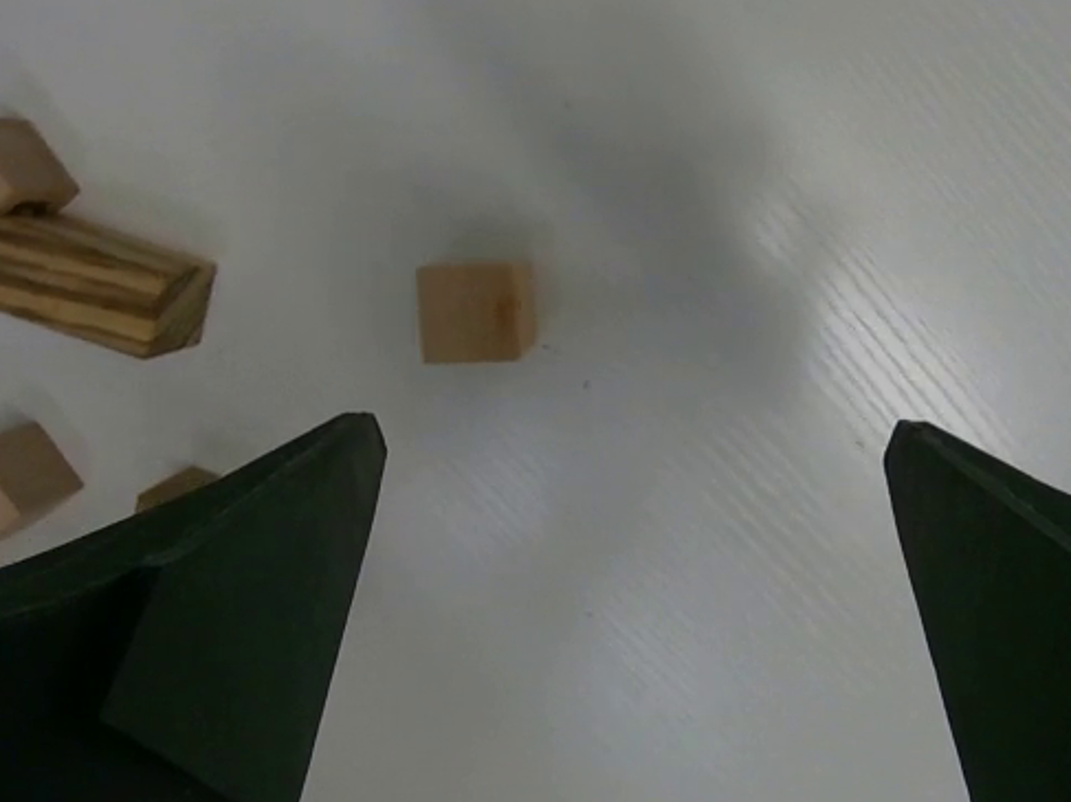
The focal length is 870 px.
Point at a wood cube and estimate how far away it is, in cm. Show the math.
Pixel: (473, 304)
Edges: (475, 262), (479, 360)
Apparent size = √((479 − 475)² + (360 − 262)²) = 98 px
Actual size ≈ 3.0 cm
Depth = focal length × actual size ÷ apparent size = 870 × 3.0 ÷ 98 = 26.6 cm
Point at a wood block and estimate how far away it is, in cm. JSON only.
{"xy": [102, 286], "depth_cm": 26.5}
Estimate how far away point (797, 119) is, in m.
0.270
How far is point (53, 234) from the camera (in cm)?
27.0
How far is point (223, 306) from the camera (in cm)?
29.4
